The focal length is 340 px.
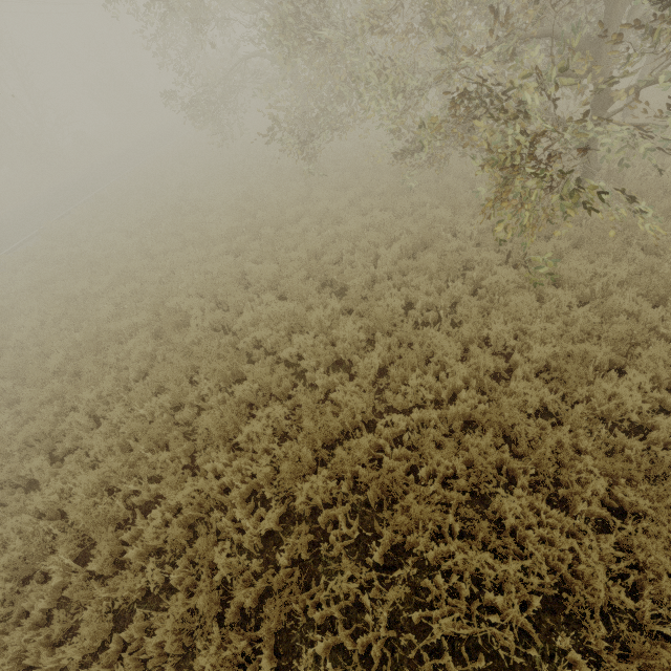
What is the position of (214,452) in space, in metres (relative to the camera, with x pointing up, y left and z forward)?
(-2.06, 2.13, 5.91)

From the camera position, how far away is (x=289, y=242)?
10.4m

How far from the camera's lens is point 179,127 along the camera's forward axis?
31.8 meters

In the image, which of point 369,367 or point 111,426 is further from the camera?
point 111,426

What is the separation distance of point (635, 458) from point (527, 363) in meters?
1.81

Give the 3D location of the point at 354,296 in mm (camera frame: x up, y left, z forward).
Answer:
(929, -458, 7930)

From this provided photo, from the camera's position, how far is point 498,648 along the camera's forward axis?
3.65 m

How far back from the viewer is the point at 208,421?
19.6 feet

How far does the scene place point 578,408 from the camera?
4.77 metres

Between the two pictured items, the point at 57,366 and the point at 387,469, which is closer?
the point at 387,469

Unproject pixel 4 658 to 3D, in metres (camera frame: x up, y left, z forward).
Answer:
(-4.05, 4.14, 4.20)

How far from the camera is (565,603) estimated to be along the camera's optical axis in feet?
12.3

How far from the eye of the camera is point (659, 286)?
6.02 m

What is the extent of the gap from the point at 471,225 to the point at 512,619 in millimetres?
8221

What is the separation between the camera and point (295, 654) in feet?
13.1

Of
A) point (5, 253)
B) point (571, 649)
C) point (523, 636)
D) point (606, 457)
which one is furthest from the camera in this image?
point (5, 253)

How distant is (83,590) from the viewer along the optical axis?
477 cm

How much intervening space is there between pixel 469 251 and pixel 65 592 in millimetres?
9949

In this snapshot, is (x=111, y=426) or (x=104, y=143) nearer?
(x=111, y=426)

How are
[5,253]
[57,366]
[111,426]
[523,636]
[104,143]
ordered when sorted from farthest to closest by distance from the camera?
1. [104,143]
2. [5,253]
3. [57,366]
4. [111,426]
5. [523,636]

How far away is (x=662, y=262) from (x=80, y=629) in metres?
11.1

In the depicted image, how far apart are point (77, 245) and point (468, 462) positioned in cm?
1852
